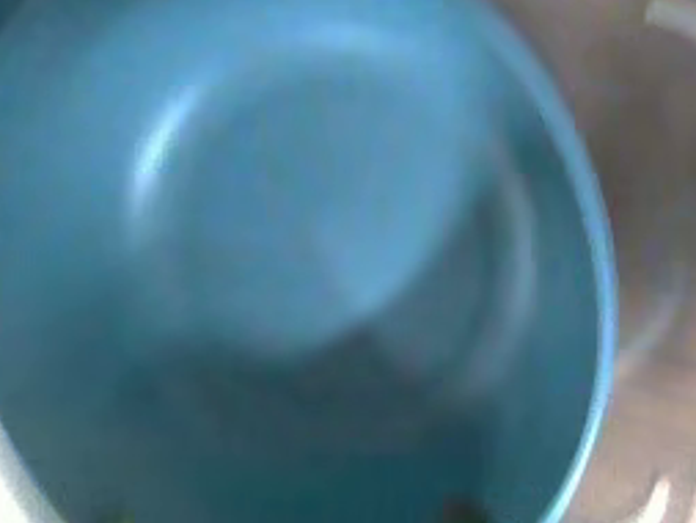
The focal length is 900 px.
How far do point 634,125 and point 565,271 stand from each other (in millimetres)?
40

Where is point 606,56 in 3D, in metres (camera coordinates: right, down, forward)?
(0.063, -0.050, 0.224)

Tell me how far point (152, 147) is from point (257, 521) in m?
0.104

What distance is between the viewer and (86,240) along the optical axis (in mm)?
239

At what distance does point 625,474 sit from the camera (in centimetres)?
24.2

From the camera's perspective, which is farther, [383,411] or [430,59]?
[383,411]

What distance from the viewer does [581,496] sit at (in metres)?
0.248

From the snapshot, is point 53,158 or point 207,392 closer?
point 53,158

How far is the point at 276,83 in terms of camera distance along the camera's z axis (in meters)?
0.241

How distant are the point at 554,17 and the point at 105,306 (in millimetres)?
141

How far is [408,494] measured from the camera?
9.32 inches

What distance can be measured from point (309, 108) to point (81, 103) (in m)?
0.061

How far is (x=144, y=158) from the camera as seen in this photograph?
0.798ft

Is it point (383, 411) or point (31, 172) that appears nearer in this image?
point (31, 172)

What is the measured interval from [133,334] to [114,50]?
0.260ft

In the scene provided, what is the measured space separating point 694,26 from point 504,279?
76 mm

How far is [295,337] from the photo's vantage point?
256mm

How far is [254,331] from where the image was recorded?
25.6 centimetres

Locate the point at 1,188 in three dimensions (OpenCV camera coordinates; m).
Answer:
(-0.087, -0.018, 0.216)

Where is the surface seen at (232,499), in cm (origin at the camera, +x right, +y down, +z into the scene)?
(-3.1, 6.2, 23.6)

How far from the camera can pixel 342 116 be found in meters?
0.242
